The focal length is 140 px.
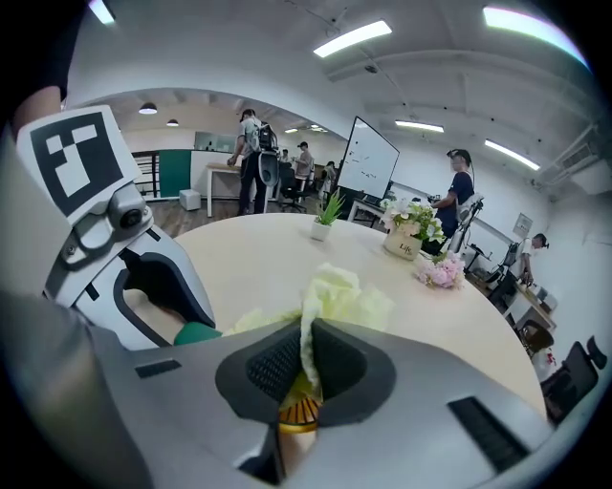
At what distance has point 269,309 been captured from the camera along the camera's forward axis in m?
0.171

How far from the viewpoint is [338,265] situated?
0.997 feet

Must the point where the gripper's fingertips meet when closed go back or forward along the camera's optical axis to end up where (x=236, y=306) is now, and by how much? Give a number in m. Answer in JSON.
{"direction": "forward", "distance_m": 0.056}

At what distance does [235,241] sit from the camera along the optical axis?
29.1 cm

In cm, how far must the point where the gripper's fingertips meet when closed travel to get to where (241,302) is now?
10.3

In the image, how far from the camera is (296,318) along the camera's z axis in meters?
0.106

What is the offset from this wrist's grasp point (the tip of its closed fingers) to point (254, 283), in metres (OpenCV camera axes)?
(-0.074, -0.001, 0.098)

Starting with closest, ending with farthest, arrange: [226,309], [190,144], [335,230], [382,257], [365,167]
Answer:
[226,309] → [382,257] → [335,230] → [365,167] → [190,144]

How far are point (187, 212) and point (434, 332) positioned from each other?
120.22 inches

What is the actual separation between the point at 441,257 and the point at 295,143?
5379 millimetres

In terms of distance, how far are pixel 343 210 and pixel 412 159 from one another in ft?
12.055

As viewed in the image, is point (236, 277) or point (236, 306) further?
point (236, 277)

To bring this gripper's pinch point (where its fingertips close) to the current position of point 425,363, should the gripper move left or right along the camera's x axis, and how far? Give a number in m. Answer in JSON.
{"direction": "right", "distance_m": 0.057}

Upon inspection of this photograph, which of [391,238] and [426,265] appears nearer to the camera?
[426,265]

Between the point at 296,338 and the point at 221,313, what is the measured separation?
112 mm

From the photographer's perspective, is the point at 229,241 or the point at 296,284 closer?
the point at 296,284

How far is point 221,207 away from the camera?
2499 mm

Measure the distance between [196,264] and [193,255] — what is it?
0.028 m

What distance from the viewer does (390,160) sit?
6.821ft

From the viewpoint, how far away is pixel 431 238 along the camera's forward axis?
383 millimetres

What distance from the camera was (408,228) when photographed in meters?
0.396

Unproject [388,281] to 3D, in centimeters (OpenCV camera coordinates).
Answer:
(17.7, 7.3, 29.6)

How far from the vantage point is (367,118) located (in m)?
3.561

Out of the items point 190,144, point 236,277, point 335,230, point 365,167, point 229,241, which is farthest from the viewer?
point 190,144

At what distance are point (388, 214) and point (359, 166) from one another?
1.794 meters

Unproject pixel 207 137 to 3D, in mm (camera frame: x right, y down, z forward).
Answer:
(-2803, -3067, 2903)

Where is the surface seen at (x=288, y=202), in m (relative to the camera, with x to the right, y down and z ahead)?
(-0.530, -1.160, 3.573)
